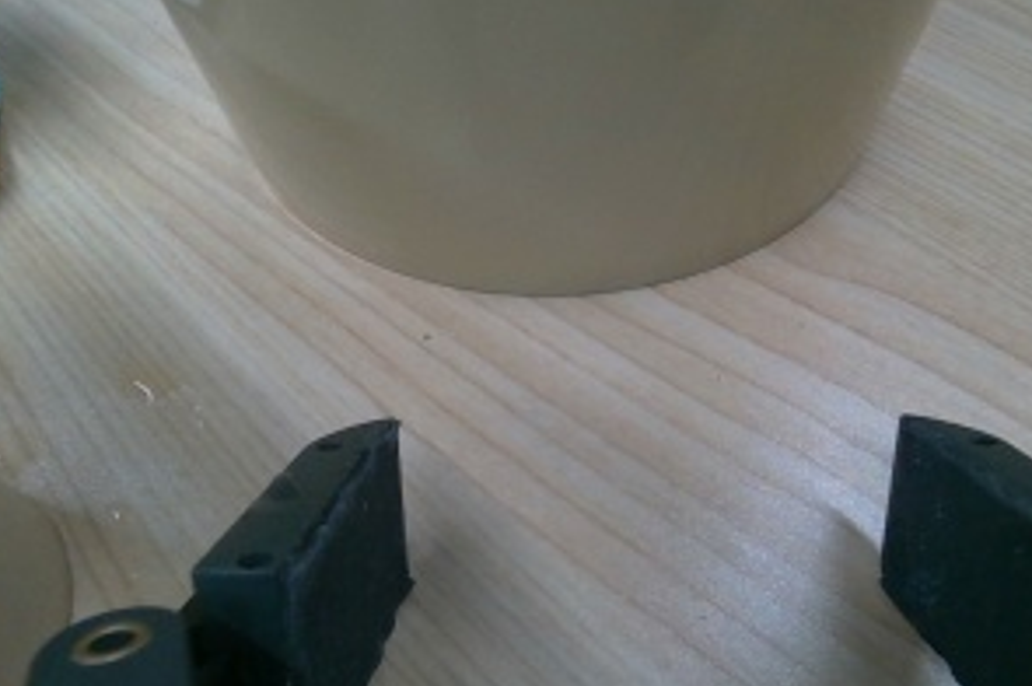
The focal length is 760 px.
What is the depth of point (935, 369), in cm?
12.2
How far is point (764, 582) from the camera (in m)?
0.105
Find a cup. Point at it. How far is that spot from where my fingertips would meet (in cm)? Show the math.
Where the fingertips would meet: pixel (639, 456), depth ≈ 11.2 cm
Cup: pixel (533, 141), depth ≈ 10.2 cm
Forward = object depth − fingertip depth = 10.2 − 11.2 = -1.0 cm
Right of the fingertips ≈ -1.5 cm
Down from the fingertips ≈ -4.3 cm
Total distance = √(forward² + right² + down²) = √((-1.0)² + (-1.5)² + (-4.3)²) = 4.7 cm
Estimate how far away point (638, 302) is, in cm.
12.9
